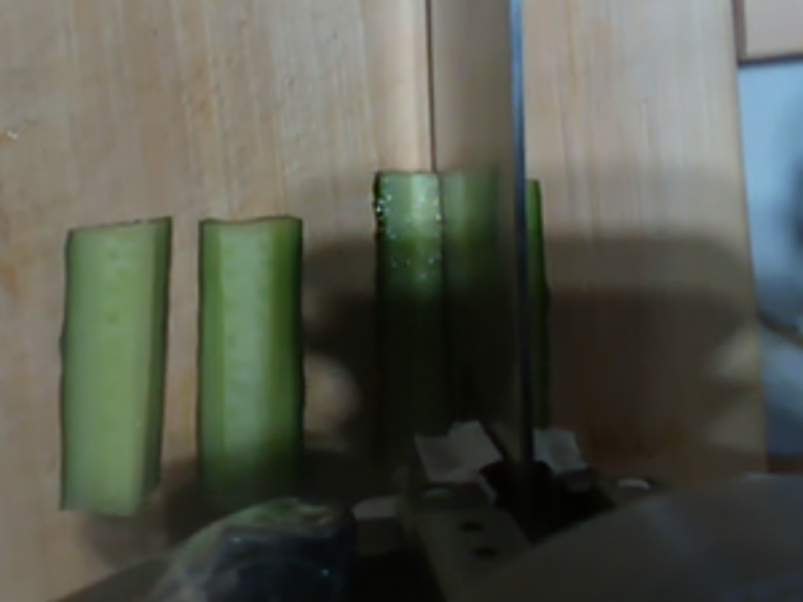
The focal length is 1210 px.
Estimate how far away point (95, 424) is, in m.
0.25
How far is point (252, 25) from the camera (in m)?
0.25
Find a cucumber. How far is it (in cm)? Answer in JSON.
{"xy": [113, 252], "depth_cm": 24.9}
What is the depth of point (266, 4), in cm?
25.4
